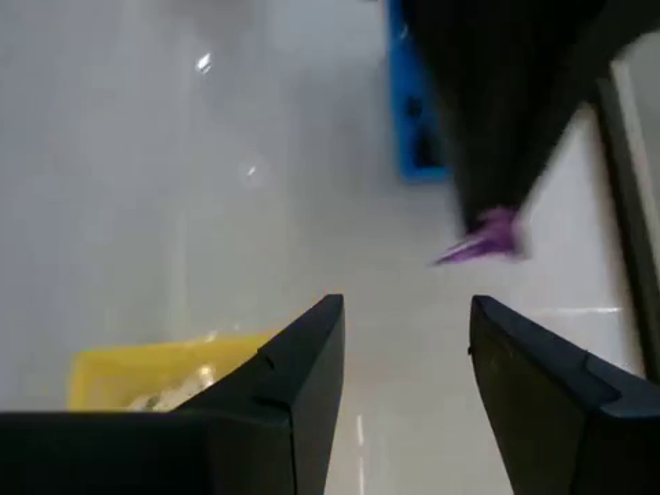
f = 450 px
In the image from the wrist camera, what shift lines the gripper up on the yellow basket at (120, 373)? Pointing the fingers straight at the yellow basket calls for a shift of 17.0 cm to the left and 11.7 cm down.
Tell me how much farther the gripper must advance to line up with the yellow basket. The axial distance from the jaws to the yellow basket is 13.8 cm.
